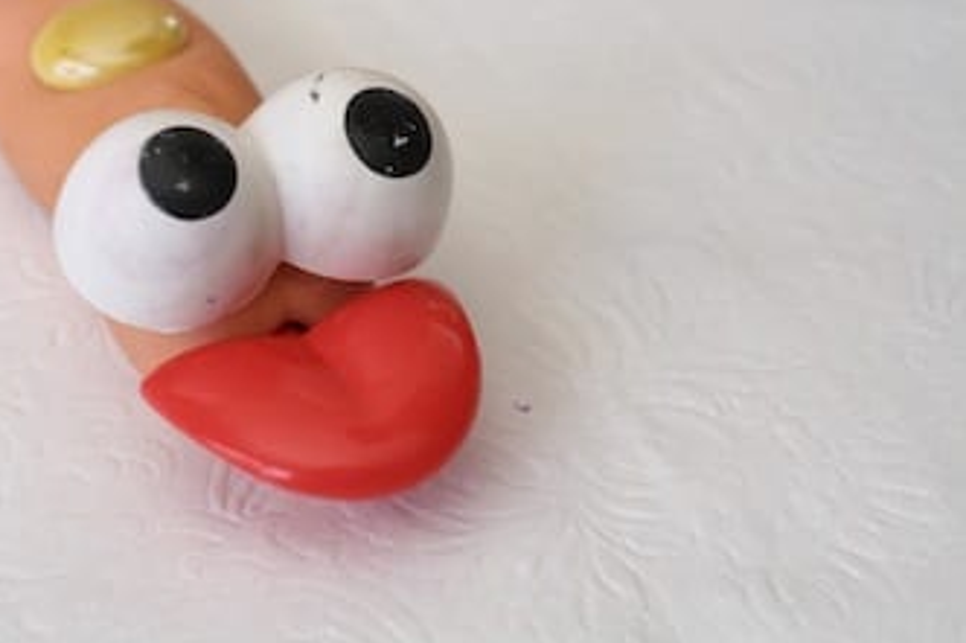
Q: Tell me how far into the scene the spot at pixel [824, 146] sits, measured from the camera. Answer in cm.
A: 42.2
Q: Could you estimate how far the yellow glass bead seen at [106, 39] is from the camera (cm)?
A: 40.7
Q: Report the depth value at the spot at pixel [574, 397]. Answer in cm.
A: 38.7
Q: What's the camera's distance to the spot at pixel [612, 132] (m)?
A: 0.424
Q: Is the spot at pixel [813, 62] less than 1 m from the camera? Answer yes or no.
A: Yes.
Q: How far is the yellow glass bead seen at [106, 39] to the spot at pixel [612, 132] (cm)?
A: 6.4
